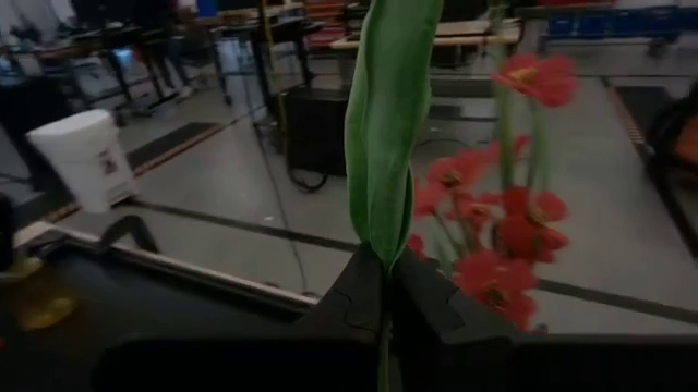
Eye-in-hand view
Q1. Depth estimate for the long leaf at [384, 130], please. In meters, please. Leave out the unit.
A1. 0.09

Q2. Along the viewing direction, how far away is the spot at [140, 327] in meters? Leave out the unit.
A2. 0.50

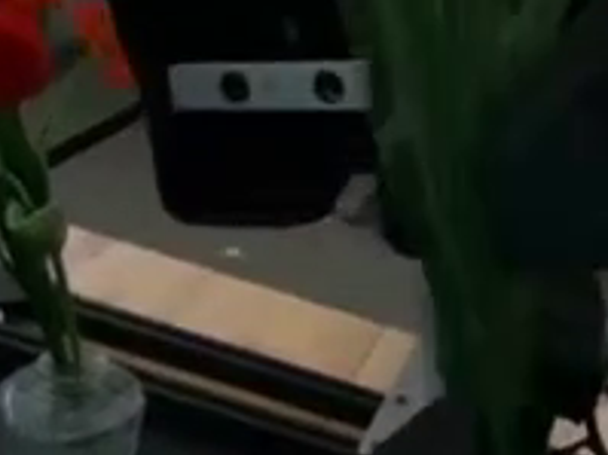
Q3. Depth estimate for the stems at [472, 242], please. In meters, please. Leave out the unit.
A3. 0.11

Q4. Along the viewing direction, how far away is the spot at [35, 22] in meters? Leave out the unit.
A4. 0.38

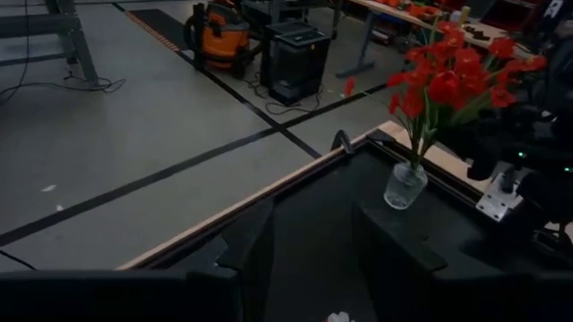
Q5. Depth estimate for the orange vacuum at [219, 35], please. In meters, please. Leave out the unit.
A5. 2.65

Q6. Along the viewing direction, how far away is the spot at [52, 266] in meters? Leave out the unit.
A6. 1.27

